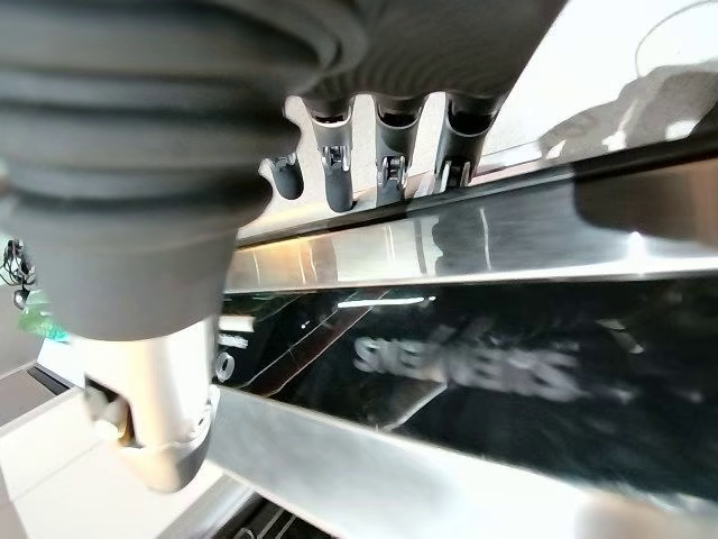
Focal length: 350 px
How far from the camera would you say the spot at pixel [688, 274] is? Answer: Roughly 3.1 inches.
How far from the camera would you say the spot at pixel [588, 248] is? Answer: Roughly 3.2 inches.
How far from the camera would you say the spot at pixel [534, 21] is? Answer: Roughly 2.5 inches.
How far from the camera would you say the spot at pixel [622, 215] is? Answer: Roughly 3.0 inches.
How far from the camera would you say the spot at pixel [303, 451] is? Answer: Roughly 4.2 inches.
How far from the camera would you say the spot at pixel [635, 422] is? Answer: Roughly 3.3 inches.
